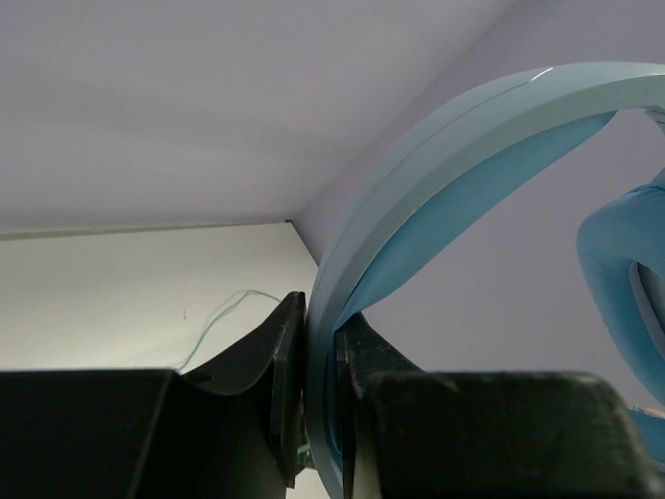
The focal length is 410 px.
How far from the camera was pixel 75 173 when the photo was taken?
60.0cm

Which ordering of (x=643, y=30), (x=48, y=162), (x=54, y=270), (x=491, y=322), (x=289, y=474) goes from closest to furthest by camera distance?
1. (x=289, y=474)
2. (x=48, y=162)
3. (x=54, y=270)
4. (x=643, y=30)
5. (x=491, y=322)

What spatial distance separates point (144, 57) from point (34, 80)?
12.3cm

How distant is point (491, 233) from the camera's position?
0.866m

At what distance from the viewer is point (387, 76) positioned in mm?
814

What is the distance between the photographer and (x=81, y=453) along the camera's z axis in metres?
0.030

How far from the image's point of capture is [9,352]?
0.525 meters

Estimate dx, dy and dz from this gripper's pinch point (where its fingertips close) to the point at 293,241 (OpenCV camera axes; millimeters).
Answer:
(-109, -54, 969)

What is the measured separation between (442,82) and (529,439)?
0.979 metres

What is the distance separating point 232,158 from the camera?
77.5cm

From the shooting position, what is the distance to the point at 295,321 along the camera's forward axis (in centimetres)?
11.4

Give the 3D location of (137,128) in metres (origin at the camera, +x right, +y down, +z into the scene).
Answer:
(-0.291, -0.187, 0.594)

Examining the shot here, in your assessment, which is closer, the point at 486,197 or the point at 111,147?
the point at 486,197

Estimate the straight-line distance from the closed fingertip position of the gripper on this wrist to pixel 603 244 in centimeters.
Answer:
11.4

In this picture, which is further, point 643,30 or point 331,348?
point 643,30

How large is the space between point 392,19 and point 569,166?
0.427 metres

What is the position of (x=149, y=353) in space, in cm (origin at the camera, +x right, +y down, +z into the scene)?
(-30.1, 15.9, 65.3)

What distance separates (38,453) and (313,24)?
67.6cm

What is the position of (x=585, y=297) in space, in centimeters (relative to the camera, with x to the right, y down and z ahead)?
(47.8, 8.1, 77.1)

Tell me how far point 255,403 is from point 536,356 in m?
0.907

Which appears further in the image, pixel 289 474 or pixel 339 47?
pixel 339 47

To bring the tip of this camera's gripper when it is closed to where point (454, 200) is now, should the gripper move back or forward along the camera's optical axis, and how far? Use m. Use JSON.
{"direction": "back", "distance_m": 0.039}

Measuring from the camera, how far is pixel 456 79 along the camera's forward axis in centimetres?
87.9

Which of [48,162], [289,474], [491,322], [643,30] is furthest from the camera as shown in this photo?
[491,322]

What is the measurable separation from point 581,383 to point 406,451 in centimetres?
1.6

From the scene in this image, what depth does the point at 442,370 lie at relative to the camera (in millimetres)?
966

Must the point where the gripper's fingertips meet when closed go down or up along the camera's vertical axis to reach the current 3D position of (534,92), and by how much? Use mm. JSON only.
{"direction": "up", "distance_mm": 55}
